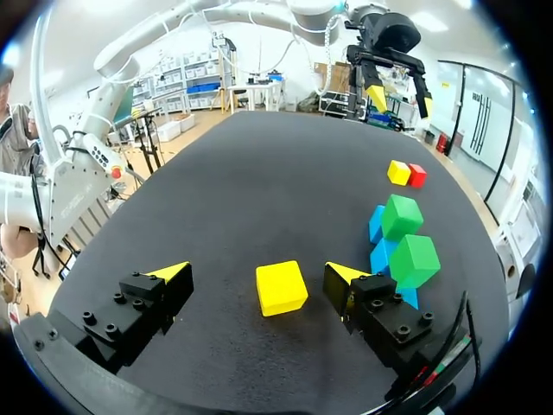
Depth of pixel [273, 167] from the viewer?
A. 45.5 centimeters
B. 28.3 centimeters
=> B. 28.3 centimeters
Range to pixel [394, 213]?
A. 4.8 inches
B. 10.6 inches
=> A. 4.8 inches
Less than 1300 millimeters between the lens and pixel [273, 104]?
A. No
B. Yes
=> A. No
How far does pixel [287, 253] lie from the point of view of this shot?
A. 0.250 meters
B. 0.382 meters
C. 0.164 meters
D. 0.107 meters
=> C. 0.164 meters
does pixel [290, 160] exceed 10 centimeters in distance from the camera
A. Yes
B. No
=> A. Yes
